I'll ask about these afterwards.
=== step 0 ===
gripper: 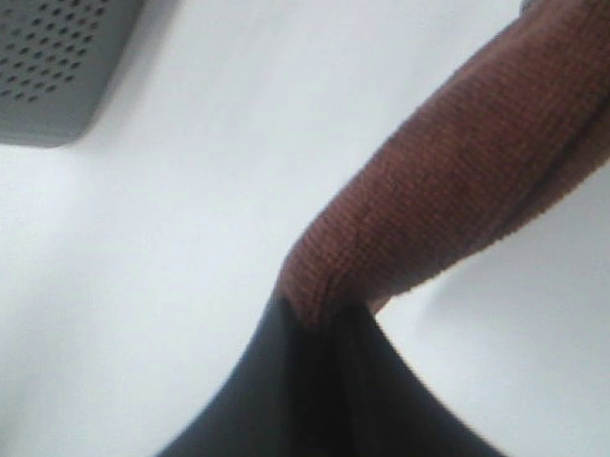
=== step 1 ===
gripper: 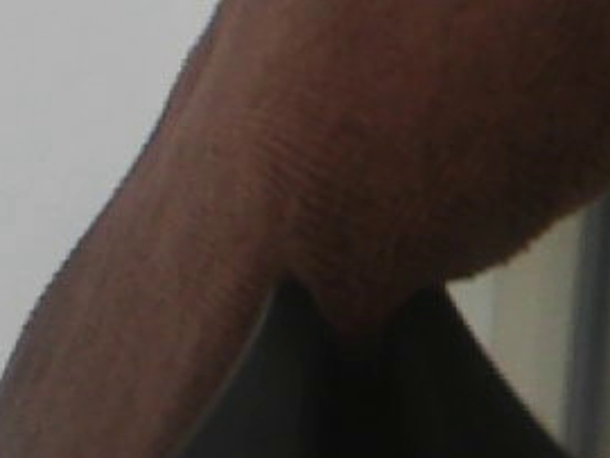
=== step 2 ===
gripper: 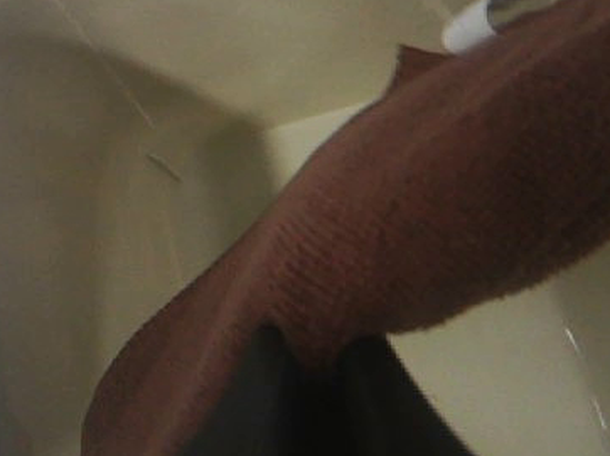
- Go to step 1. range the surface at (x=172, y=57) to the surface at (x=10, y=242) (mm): 101
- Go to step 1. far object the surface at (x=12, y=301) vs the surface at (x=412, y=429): surface at (x=12, y=301)
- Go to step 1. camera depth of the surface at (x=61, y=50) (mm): 480
